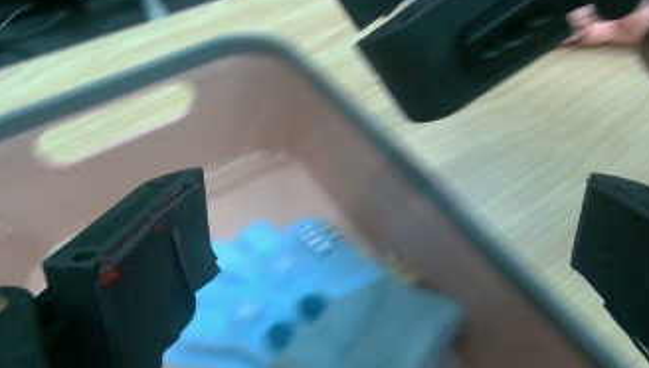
(1) Report the depth value at the glove at pixel x=299, y=313. (in inches) Just the number.
Solution: 8.1
(2) Which of the surface at x=226, y=192 or the surface at x=370, y=119 is the shorter distance from the camera?
Solution: surface at x=370, y=119
(3) What depth would a depth sensor at the camera report for the surface at x=414, y=163? (in inches) Just the number.
Solution: 7.0
(4) Kindly provide the distance between the surface at x=370, y=119 and the glove at pixel x=299, y=313. (in inches) Just the number.
Solution: 3.8
(5) Can you tell if the surface at x=519, y=291 is closer to the camera than the surface at x=188, y=293?
Solution: no
(6) quick q: the surface at x=12, y=28 farther from cam than the surface at x=402, y=0?
Solution: yes
